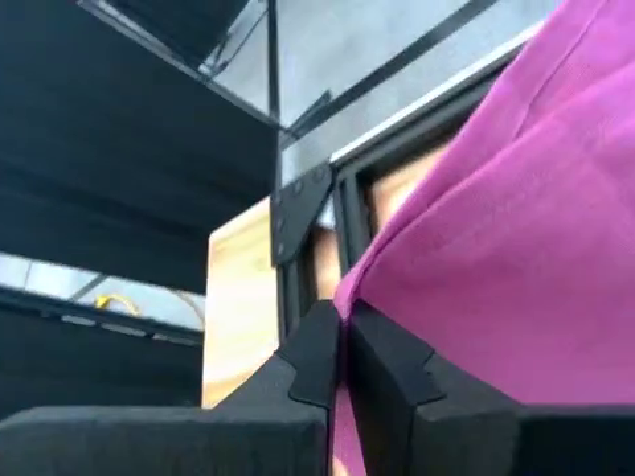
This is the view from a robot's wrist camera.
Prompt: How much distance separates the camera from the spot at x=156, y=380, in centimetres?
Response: about 94.0 centimetres

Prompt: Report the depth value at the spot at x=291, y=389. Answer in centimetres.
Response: about 6.0 centimetres

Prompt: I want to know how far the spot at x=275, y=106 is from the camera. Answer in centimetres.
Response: about 183.6 centimetres

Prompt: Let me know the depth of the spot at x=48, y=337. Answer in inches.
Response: about 32.6 inches

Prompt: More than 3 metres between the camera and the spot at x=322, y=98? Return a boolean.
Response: false

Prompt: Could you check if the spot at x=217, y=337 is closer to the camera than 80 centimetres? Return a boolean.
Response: true

